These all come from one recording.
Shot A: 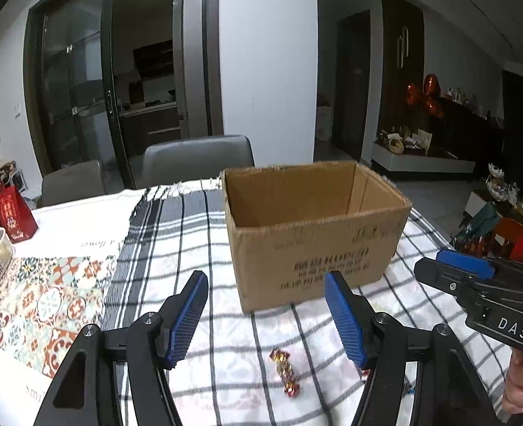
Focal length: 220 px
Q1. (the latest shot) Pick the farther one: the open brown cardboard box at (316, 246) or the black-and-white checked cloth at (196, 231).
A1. black-and-white checked cloth

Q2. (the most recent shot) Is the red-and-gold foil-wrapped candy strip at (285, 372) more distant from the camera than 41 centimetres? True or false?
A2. false

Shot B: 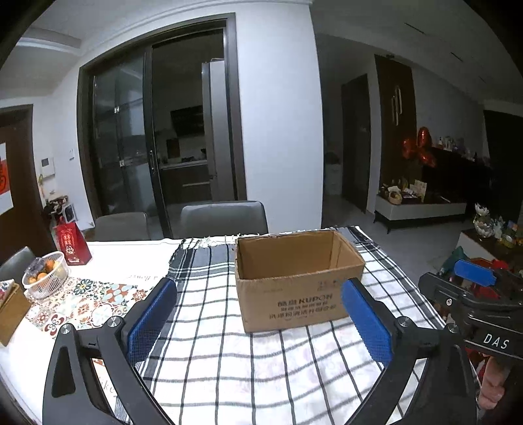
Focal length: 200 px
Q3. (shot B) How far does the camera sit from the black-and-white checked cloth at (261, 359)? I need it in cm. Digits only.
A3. 31.0

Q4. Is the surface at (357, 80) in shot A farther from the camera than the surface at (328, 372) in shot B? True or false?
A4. true

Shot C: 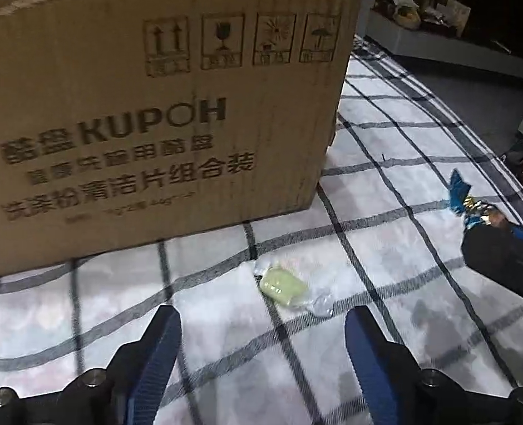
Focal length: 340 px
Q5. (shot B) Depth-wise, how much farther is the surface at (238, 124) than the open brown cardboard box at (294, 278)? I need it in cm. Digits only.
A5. 98.3

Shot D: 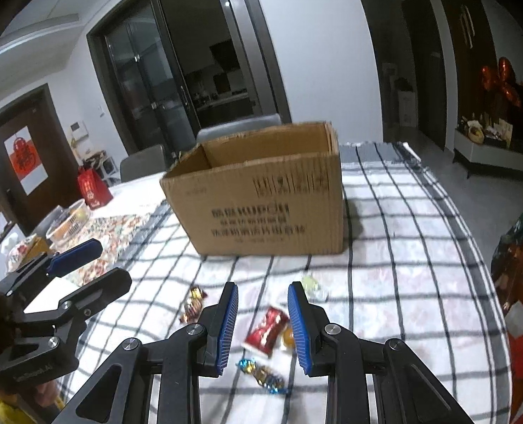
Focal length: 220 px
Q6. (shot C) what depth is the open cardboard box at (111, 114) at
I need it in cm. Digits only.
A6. 12.6

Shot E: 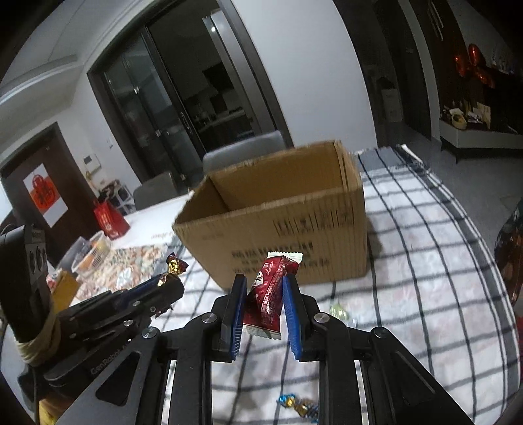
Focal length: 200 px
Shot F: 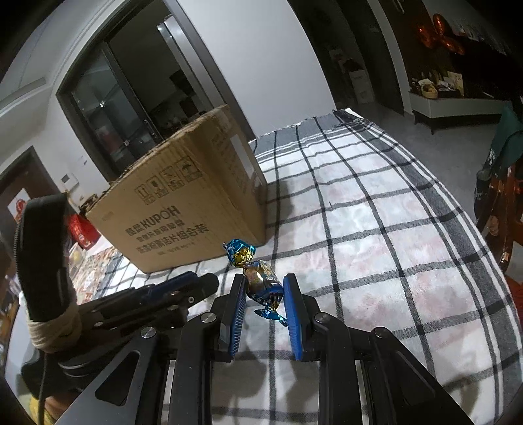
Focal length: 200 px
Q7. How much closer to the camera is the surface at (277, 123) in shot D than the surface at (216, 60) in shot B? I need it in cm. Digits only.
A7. 56.1

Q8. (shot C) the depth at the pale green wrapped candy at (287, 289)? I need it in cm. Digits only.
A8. 17.9

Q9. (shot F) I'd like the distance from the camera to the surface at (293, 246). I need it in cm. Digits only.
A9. 21.7

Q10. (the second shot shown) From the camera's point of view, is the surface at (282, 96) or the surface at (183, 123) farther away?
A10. surface at (183, 123)

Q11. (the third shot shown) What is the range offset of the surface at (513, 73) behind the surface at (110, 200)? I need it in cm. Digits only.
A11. 212.5

